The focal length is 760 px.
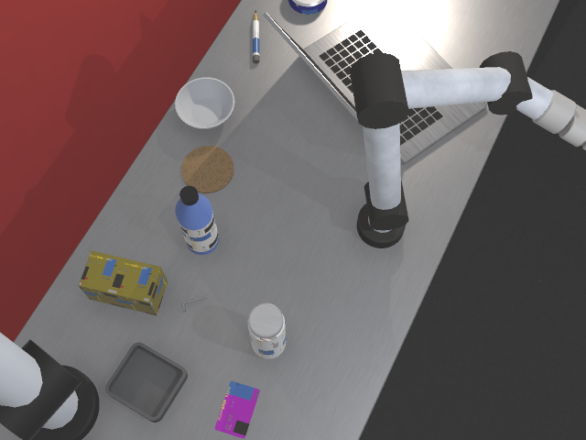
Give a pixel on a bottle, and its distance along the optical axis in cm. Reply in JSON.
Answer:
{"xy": [197, 221], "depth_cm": 127.0}

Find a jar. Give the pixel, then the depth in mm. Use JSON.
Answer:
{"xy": [266, 331], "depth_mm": 1190}

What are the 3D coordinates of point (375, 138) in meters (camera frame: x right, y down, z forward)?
(0.116, -0.114, 1.060)

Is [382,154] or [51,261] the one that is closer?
[382,154]

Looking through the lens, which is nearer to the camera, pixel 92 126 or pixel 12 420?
pixel 12 420

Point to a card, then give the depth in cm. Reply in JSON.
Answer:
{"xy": [237, 410], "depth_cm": 128.6}

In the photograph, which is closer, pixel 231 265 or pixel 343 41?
pixel 231 265

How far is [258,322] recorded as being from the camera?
1.196 m

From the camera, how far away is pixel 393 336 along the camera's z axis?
133.7 cm

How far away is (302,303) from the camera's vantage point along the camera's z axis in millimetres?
1362

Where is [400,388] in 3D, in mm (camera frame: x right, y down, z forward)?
(315, 492, 2213)

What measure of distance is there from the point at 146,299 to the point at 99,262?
11.0cm

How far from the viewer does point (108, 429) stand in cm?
127.6

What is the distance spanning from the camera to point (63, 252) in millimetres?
2112

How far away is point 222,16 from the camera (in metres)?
2.436

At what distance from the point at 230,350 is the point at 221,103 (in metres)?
0.507

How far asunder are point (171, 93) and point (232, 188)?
0.968 m

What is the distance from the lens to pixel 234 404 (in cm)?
129.0

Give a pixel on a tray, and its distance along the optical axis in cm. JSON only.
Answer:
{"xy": [146, 381], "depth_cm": 130.4}

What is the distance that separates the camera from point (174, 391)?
1280 mm

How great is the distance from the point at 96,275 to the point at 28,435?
0.979ft
